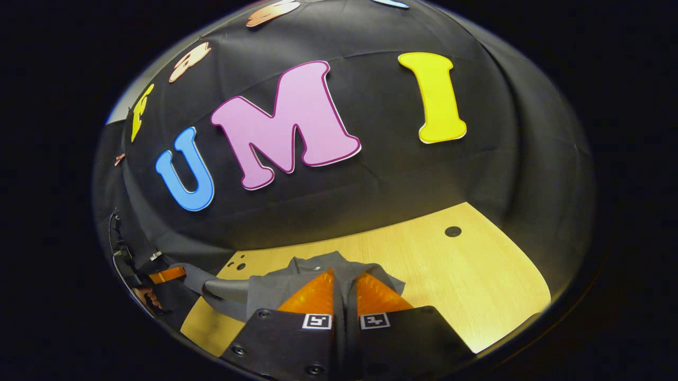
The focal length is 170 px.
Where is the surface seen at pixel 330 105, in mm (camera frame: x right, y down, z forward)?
(-23, -236, 344)

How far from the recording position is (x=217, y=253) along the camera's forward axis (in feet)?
2.26

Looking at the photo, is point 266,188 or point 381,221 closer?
point 266,188

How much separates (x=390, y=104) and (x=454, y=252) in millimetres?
468

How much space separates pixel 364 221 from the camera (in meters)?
0.57

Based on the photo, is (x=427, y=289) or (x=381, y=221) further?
(x=381, y=221)

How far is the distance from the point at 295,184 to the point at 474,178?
23.45 inches

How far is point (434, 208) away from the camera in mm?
543

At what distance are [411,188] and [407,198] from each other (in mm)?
46

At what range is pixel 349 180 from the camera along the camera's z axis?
1.515 ft

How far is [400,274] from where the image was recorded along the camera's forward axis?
1.251ft

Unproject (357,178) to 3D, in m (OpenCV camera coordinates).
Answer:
(0.048, -0.051, 0.459)

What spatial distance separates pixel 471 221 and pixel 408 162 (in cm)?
32.4

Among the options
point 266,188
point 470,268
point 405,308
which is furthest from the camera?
point 266,188

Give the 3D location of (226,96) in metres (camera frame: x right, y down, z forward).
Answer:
(-0.313, -0.309, 0.312)

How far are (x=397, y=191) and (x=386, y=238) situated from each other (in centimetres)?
18.7

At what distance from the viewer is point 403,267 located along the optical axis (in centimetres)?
39.9

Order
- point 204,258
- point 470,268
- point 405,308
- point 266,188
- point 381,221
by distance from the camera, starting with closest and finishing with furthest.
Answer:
point 405,308
point 470,268
point 266,188
point 381,221
point 204,258

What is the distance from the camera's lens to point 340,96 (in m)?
0.33

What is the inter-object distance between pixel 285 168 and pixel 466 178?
1.896ft

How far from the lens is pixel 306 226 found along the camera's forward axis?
57.5 cm

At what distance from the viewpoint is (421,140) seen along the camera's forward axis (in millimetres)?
388
